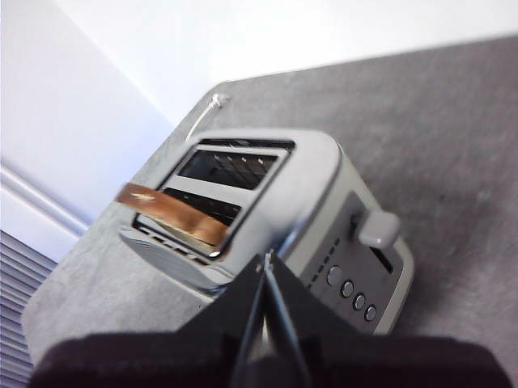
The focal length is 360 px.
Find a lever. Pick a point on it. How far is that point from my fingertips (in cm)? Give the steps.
Where the fingertips would meet: at (268, 280), depth: about 12.3 cm
Lever: at (378, 229), depth: about 24.8 cm
Ahead = object depth - fingertip depth = 24.8 - 12.3 = 12.5 cm
Right of the fingertips: about 7.6 cm
Down from the fingertips: about -0.5 cm
Distance = sqrt(ahead^2 + right^2 + down^2) = sqrt(12.5^2 + 7.6^2 + (-0.5)^2) = 14.6 cm
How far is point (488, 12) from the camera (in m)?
0.48
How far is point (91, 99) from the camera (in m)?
1.34
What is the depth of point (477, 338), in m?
0.29
